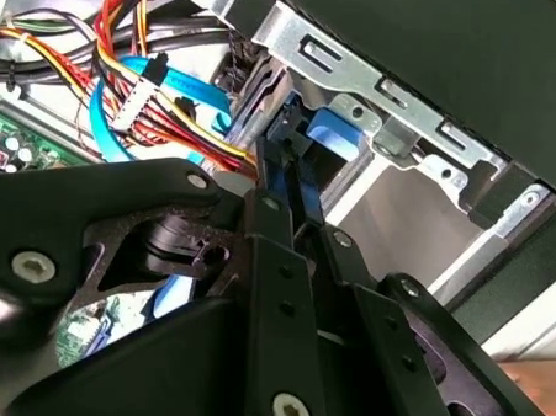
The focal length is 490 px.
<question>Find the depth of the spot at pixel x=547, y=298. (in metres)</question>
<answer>0.383 meters.</answer>
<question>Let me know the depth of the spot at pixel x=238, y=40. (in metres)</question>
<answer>0.216 meters.</answer>
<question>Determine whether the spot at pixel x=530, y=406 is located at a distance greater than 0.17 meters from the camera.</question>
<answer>Nope.</answer>
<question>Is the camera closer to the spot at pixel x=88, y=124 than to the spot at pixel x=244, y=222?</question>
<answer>Nope.</answer>
